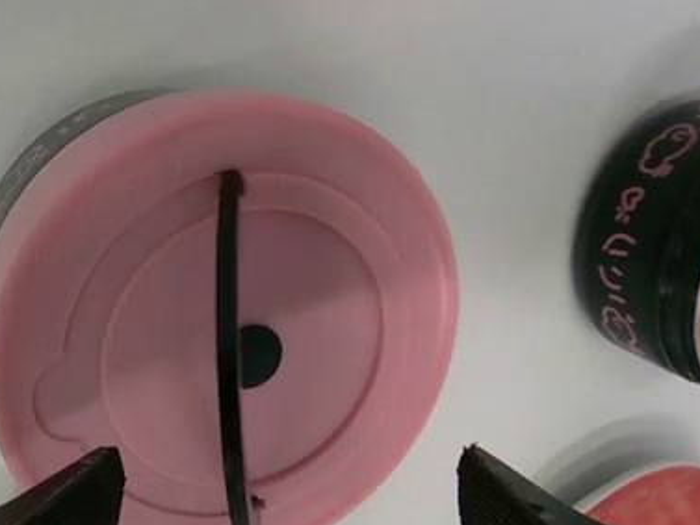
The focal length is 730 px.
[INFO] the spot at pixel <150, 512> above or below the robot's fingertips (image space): below
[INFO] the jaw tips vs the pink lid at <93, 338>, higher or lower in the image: lower
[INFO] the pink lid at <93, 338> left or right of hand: left
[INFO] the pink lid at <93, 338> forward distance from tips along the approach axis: 24 millimetres
